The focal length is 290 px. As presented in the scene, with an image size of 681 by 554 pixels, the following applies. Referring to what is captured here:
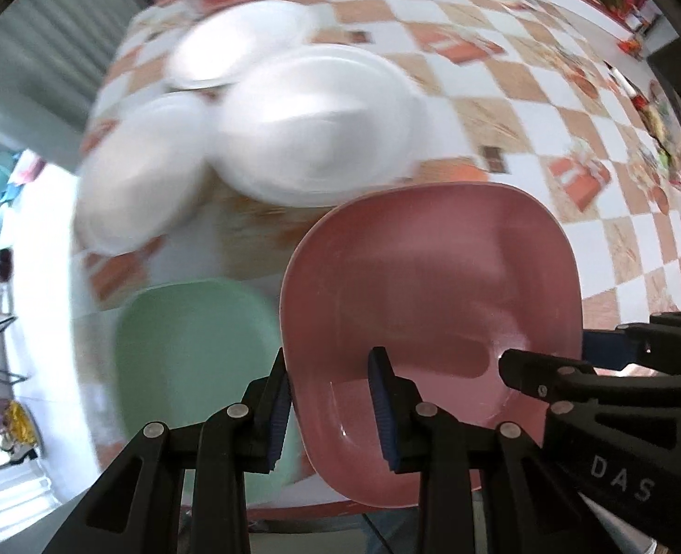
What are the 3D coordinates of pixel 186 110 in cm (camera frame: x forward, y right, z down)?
(21.6, -14.9, -16.5)

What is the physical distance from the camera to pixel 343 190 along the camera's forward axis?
0.641 feet

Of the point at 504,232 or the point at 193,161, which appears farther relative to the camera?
the point at 193,161

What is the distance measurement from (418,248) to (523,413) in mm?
113

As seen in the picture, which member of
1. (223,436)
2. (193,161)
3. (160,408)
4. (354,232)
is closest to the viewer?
(223,436)

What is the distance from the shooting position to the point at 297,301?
0.375ft

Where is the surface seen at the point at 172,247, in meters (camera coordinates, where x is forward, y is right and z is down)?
(0.202, -0.136, -0.025)

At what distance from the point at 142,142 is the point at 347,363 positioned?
0.284 m

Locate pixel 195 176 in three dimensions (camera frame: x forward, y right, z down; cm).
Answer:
(20.9, -12.1, -8.5)

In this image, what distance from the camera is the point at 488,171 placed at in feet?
0.660

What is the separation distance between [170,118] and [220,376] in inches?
9.73

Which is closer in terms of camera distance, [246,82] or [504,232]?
[504,232]

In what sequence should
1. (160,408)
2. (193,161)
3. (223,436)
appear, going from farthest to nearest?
(193,161) → (160,408) → (223,436)

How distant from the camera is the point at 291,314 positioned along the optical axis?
0.111 metres

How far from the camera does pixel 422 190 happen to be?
11.5cm

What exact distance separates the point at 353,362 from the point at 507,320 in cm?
9.3

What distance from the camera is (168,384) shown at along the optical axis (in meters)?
0.176

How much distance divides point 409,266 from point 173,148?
233 millimetres

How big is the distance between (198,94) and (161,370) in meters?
0.262

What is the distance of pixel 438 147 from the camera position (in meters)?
0.205

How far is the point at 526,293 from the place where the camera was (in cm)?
14.3

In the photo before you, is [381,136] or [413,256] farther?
[381,136]

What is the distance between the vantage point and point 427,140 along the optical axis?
20.6cm
